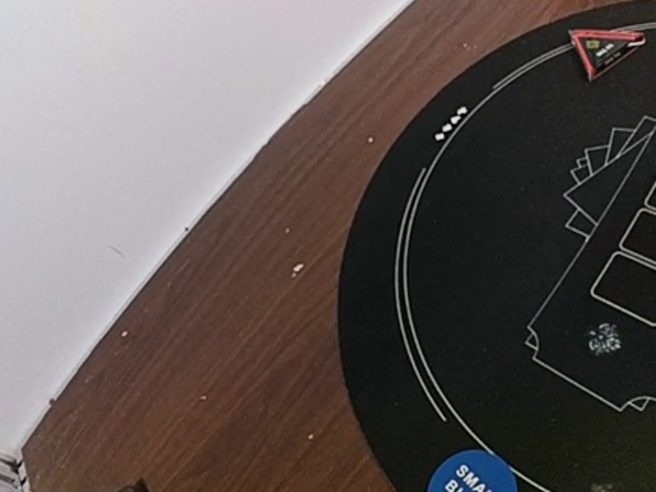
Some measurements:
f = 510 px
Query: Please tell me the depth of the spot at (606, 361) as seen from the camera.
Result: Approximately 23.7 cm.
Query: Next: the spot at (209, 236) or the spot at (341, 362), which is closer to the camera?
Result: Looks like the spot at (341, 362).
Query: Compared with the spot at (76, 167), is the spot at (446, 167) closer to the camera? (yes/no)
Result: yes
Query: Given 90 cm, is the spot at (355, 106) nearer the camera than that? (yes/no)
Result: yes
Query: Say the depth of the spot at (579, 179).
Result: Close to 31.1 cm.
